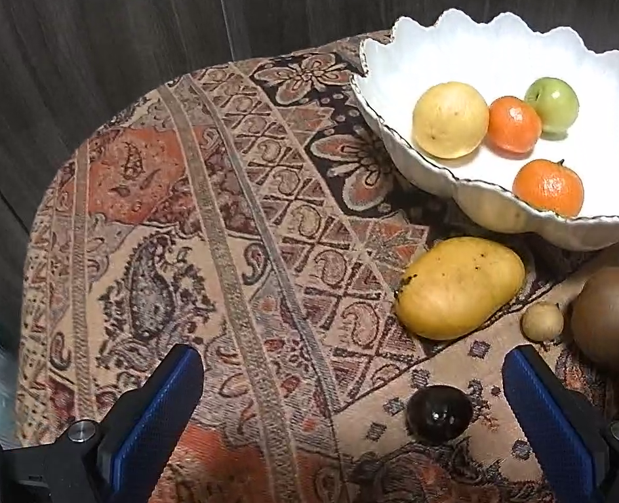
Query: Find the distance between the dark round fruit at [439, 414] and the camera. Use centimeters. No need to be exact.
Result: 16 cm
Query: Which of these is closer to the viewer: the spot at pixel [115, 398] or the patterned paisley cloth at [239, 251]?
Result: the spot at pixel [115, 398]
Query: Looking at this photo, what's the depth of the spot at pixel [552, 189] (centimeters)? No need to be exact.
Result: 20 cm
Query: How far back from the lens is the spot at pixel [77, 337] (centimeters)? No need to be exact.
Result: 22 cm
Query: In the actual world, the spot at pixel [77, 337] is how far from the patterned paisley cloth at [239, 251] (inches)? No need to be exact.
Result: 5 in
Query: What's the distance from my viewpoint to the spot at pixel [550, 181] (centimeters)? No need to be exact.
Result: 21 cm
